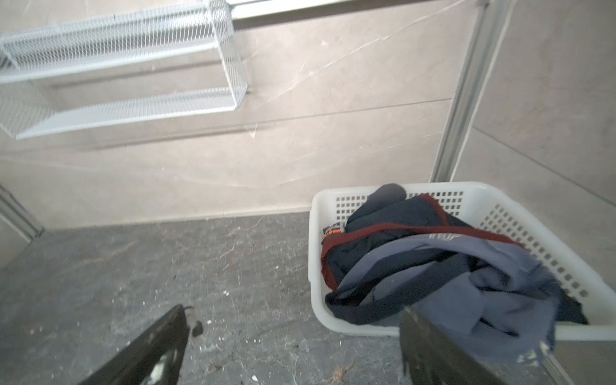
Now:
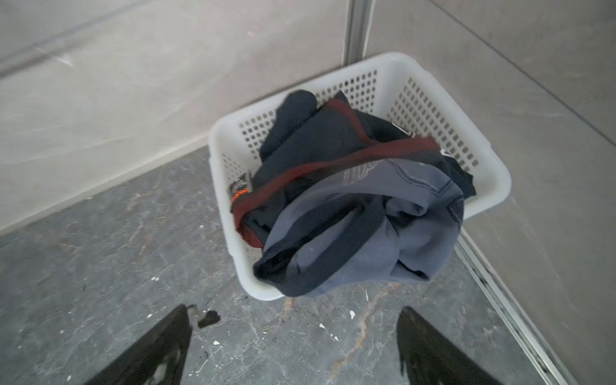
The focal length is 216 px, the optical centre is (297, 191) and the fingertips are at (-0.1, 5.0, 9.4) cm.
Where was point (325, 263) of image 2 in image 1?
[401, 296]
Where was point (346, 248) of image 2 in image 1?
[426, 285]
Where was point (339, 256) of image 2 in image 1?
[417, 291]
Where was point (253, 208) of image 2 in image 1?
[342, 244]
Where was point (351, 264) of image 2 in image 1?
[429, 302]
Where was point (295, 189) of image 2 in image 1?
[381, 240]
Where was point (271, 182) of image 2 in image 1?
[362, 229]
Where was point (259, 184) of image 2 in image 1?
[350, 231]
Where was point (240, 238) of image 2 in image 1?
[320, 270]
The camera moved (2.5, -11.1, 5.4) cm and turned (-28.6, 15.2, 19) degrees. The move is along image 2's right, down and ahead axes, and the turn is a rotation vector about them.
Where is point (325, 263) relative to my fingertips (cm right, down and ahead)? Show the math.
Match in image 1: (401, 296)
Lens distortion: small
Without the rotation = (401, 296) rotated by (28.6, -15.2, -19) degrees = (340, 154)
Shift in y = 154 − 263 = -109 px
Pixels from centre = 154 − 191 = -37 px
Depth = (focal length × move down − pixels from centre × move ahead) / shift = (216 × (-11.1) − (-37) × 5.4) / (-109) = (-2397.6 − (-199.8)) / (-109) = -2197.8 / (-109) = 20.2 cm
Right of the camera ≈ 2.6 cm
Down from the camera ≈ 6.3 cm
Offset = (right, down, depth) − fingertips = (2.6, 6.3, 20.2) − (-0.1, 5.0, 9.4) = (2.7, 1.3, 10.8) cm
Would the fingertips close on that exact spot? no
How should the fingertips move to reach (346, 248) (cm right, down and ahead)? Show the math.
Match in image 1: (426, 285)
Lens distortion: small
Without the rotation = (426, 285) rotated by (28.6, -15.2, -19) degrees = (357, 138)
Shift in y = 138 − 248 = -110 px
Pixels from centre = 138 − 191 = -53 px
Depth = (focal length × move down − pixels from centre × move ahead) / shift = (216 × (-11.1) − (-53) × 5.4) / (-110) = (-2397.6 − (-286.2)) / (-110) = -2111.4 / (-110) = 19.2 cm
Right of the camera ≈ 4.4 cm
Down from the camera ≈ 4.7 cm
Offset = (right, down, depth) − fingertips = (4.4, 4.7, 19.2) − (-0.1, 5.0, 9.4) = (4.5, -0.3, 9.8) cm
Would the fingertips close on that exact spot? no
